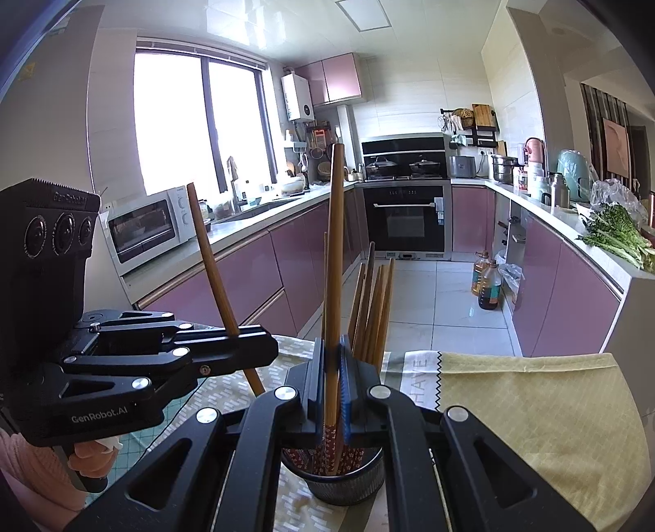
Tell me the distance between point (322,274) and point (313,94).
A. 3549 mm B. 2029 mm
B.
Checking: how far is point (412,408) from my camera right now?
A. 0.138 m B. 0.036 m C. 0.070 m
C.
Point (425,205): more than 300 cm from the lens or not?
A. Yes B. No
B.
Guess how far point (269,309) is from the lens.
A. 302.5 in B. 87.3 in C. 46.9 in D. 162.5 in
C.
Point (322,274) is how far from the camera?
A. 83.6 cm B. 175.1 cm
B.
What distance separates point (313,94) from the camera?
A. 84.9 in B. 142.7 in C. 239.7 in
A.
